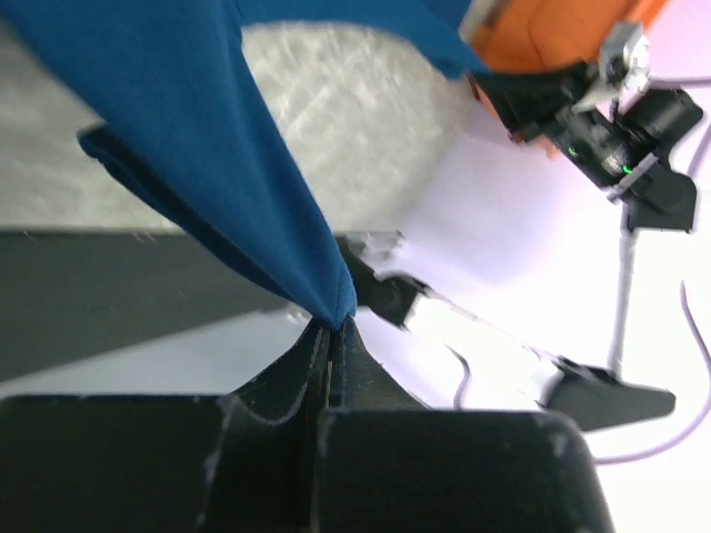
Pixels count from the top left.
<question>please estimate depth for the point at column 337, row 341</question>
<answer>113 millimetres or so.</answer>
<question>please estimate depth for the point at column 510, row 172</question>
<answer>811 millimetres or so.</answer>
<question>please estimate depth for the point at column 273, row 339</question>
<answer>676 millimetres or so.</answer>
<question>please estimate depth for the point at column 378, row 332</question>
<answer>953 millimetres or so.</answer>
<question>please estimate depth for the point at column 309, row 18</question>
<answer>318 millimetres or so.</answer>
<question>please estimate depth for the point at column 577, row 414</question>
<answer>507 millimetres or so.</answer>
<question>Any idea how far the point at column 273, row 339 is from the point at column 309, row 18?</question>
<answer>approx 472 millimetres</answer>
